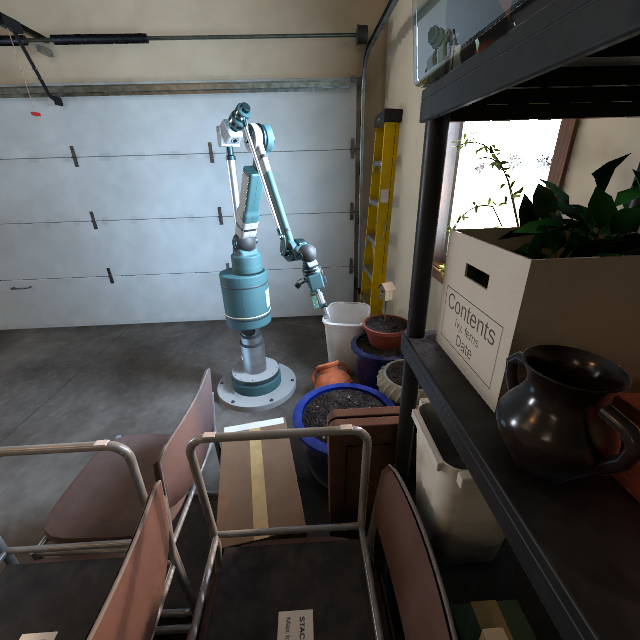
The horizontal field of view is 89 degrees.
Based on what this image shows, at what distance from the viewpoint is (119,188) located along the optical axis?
2.93 meters

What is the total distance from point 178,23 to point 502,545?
3.66 m

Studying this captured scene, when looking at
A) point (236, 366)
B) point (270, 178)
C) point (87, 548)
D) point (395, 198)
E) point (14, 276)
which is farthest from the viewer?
point (14, 276)

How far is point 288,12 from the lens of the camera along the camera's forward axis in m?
2.53

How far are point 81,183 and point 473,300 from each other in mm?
3534

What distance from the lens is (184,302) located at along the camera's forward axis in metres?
3.40

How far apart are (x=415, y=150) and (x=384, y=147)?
36.5 cm

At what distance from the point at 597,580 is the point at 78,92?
377.3 cm

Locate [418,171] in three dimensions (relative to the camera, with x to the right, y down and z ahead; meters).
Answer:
(0.623, -0.939, 2.067)

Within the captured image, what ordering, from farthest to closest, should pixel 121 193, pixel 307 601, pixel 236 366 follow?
1. pixel 121 193
2. pixel 236 366
3. pixel 307 601

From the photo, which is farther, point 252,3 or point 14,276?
point 14,276

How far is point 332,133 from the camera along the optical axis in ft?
9.30

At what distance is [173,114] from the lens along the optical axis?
2.72m

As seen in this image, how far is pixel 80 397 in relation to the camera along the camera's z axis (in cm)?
233.1

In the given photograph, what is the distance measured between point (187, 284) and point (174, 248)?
1.219 ft

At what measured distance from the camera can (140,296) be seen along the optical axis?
3.35 metres

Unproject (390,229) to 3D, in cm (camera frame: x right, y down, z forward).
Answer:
(60.5, -77.7, 280.5)

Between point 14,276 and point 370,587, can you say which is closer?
point 370,587

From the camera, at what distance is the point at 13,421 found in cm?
211.7

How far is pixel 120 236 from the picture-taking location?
121.96 inches

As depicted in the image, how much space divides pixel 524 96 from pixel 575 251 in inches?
10.27

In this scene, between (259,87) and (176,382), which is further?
(259,87)

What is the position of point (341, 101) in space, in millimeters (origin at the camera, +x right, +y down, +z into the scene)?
(181, -1835, 2743)
